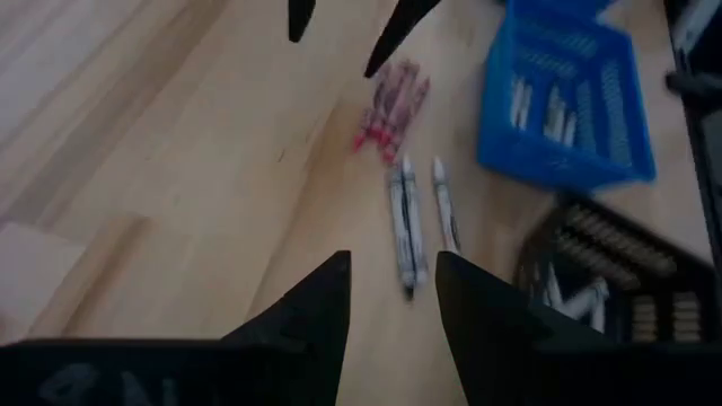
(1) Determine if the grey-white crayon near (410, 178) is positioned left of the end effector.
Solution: Nope
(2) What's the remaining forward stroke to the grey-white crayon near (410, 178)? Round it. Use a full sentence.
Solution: Only counting the approach direction, the grey-white crayon near (410, 178) is forward of the fingertip plane by 15 centimetres.
